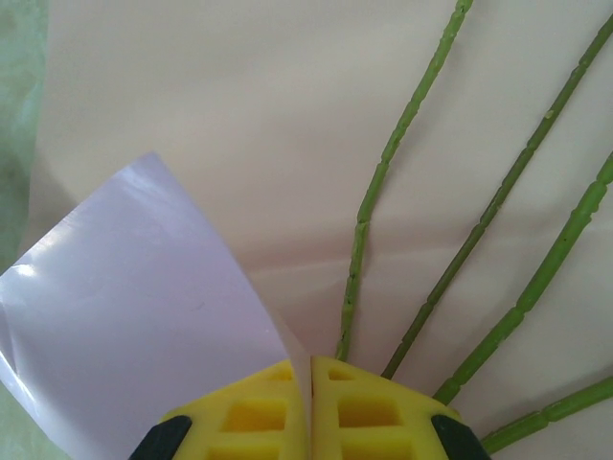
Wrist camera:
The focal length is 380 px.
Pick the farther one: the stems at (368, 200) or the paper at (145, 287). The paper
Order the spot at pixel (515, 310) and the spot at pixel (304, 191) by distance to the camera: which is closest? The spot at pixel (515, 310)
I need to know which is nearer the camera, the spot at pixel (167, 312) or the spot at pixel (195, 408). The spot at pixel (195, 408)
